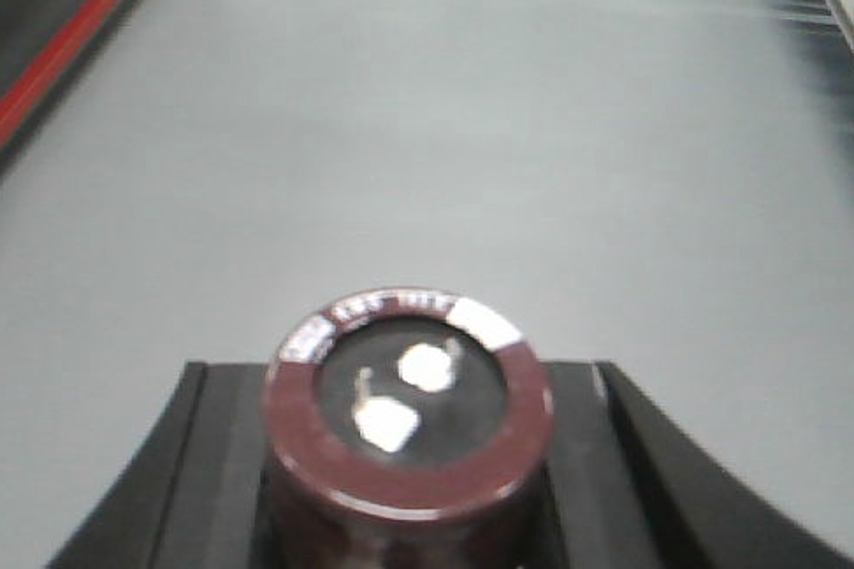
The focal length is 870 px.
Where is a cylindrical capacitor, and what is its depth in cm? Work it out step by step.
Location: (408, 397)
Opposite edges: (267, 463), (540, 463)
Span in the image = 540 - 267 = 273 px
Actual span ≈ 3.1 cm
Distance from the camera = focal length × actual span / span in the image = 870 × 3.1 / 273 = 9.9 cm
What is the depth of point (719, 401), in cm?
144.3
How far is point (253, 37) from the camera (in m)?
2.139
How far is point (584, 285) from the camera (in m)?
1.612
